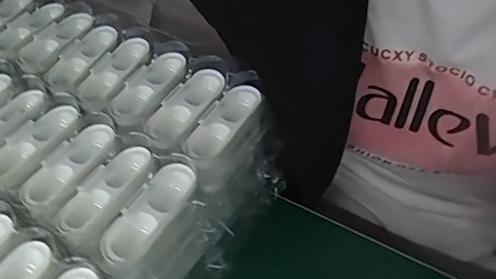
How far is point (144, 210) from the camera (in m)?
0.26
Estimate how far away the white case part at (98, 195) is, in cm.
27.5
